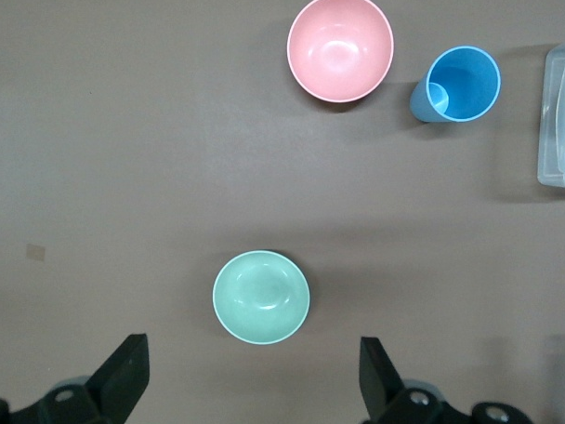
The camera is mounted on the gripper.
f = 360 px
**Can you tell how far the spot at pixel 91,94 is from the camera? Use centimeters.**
About 52.9 cm.

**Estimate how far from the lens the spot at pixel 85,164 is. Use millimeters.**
Close to 540 mm.

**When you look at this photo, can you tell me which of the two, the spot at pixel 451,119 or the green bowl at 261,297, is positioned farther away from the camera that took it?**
the green bowl at 261,297

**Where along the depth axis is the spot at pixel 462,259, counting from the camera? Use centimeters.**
Estimated at 53.3 cm.

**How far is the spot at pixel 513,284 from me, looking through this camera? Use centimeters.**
It's about 53.4 cm away.

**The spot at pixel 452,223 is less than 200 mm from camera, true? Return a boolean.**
false

